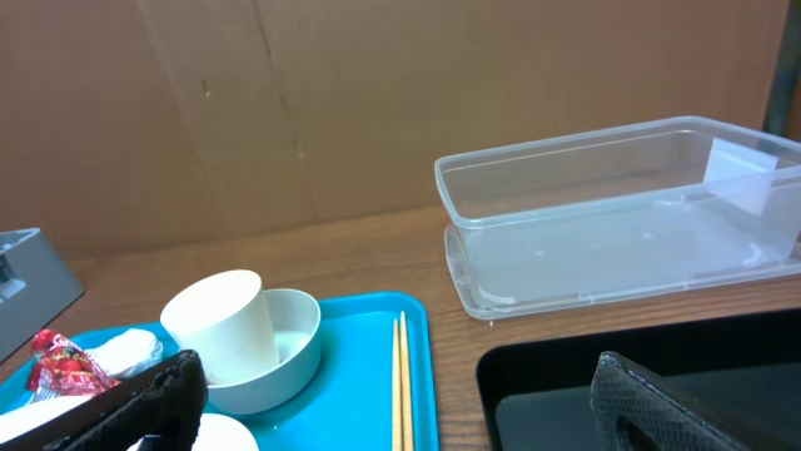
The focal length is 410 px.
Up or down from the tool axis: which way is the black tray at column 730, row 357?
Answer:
Down.
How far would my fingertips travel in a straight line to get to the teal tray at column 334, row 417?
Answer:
~24.8cm.
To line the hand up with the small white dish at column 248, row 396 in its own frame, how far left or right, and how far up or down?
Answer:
Left by 11.1cm, then down by 17.0cm.
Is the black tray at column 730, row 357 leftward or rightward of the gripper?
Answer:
Right.
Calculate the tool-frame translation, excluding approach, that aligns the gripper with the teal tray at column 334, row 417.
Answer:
Left by 4.9cm, then down by 19.3cm.
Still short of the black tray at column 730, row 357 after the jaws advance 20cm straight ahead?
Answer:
No.
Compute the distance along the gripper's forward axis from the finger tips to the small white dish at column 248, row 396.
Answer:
~14.7cm.
